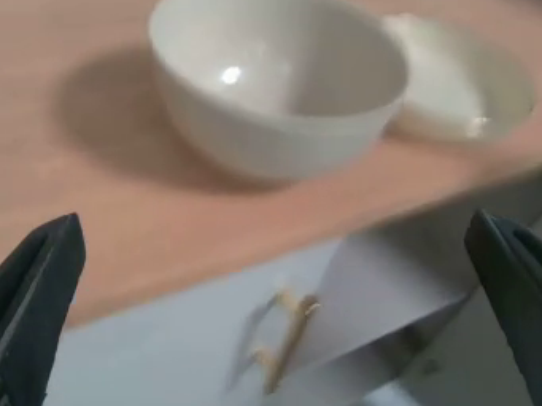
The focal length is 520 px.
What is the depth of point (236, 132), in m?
0.28
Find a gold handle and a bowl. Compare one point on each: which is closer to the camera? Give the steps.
Gold handle: at (302, 308), depth ≈ 44.6 cm
Bowl: at (282, 69), depth ≈ 36.8 cm
Compare the depths: 36.8 < 44.6
Answer: bowl
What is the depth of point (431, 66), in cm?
44.9
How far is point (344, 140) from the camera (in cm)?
27.4
